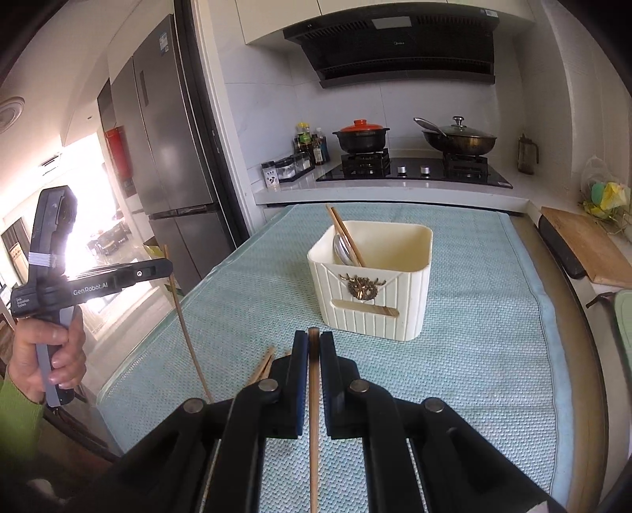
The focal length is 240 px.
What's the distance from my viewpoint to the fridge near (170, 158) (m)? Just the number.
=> 0.967
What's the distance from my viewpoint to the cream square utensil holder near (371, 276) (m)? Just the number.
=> 0.281
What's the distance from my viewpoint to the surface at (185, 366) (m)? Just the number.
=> 0.361
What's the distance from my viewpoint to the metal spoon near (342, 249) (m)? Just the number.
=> 0.382
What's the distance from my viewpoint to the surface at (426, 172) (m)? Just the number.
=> 0.747
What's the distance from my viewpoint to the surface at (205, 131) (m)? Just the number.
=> 0.776
